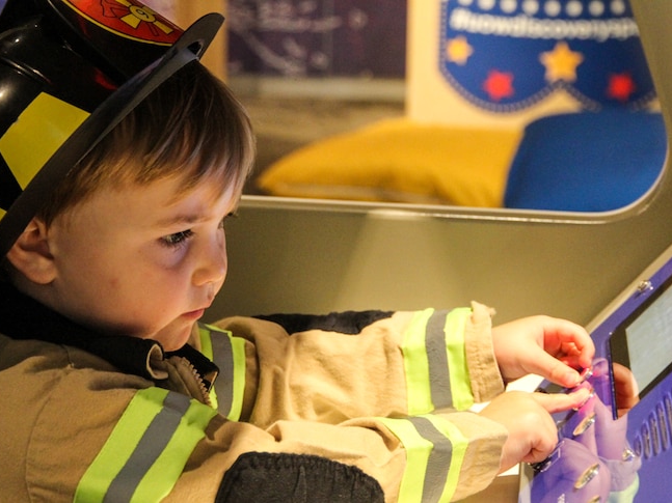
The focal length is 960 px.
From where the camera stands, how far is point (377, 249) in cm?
84

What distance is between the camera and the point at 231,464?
57 centimetres

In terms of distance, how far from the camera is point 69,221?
61 centimetres

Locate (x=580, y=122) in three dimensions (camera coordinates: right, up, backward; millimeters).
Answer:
(338, 178, -1327)

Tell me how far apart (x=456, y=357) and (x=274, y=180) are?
1.66 m

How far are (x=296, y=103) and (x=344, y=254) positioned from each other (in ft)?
7.39

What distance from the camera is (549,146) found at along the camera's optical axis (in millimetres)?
1325

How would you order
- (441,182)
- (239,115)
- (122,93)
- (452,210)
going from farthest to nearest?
(441,182) > (452,210) > (239,115) > (122,93)

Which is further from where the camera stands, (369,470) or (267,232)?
(267,232)

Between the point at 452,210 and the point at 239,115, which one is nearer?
the point at 239,115

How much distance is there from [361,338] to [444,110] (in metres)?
1.99

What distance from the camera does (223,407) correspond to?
2.49 feet

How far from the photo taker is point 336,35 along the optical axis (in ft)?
9.31

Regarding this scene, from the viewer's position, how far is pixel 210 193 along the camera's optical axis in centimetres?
63

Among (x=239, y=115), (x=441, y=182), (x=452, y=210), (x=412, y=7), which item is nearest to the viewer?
(x=239, y=115)

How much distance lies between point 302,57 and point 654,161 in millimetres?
2159

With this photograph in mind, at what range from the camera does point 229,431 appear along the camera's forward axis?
1.96 feet

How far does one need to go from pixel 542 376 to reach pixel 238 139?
0.30 m

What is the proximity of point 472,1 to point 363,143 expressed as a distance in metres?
0.47

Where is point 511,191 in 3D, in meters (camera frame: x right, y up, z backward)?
(0.23, 0.08, -1.28)

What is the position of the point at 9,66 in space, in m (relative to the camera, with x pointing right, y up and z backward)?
(-0.20, 0.11, -0.59)

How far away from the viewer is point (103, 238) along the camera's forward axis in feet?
2.02

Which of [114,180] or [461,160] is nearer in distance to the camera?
[114,180]
